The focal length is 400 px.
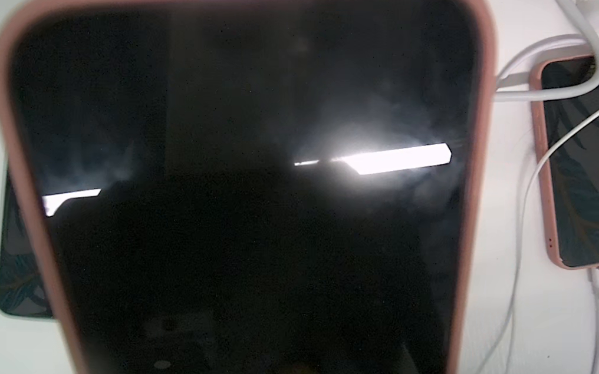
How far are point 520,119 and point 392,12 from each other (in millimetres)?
303

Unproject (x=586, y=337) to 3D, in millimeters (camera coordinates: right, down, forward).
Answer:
(225, 110, 329)

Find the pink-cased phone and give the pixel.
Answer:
[239,189]

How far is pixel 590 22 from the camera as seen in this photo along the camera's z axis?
0.309 meters

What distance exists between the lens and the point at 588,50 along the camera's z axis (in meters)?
0.312

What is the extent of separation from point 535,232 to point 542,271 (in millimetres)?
29

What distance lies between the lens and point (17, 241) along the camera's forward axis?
0.829 feet

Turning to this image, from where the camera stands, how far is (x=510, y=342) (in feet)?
1.047

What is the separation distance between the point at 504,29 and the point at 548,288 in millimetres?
190

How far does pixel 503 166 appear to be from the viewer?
0.311 meters

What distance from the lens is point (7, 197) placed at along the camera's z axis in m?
0.251

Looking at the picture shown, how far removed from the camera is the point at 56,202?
5.7 cm

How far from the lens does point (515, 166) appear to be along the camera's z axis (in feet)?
1.026

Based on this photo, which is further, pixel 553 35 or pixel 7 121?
pixel 553 35

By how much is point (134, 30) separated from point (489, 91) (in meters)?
0.051

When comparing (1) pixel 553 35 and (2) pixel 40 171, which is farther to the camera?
(1) pixel 553 35

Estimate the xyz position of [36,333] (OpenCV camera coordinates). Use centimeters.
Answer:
(-18.2, 9.4, 26.6)
